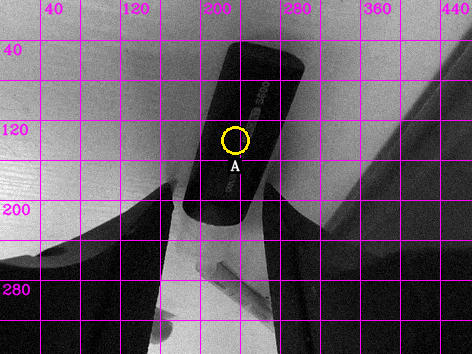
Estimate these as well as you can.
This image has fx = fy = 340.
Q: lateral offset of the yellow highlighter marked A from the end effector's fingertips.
Just about 0.8 centimeters to the right.
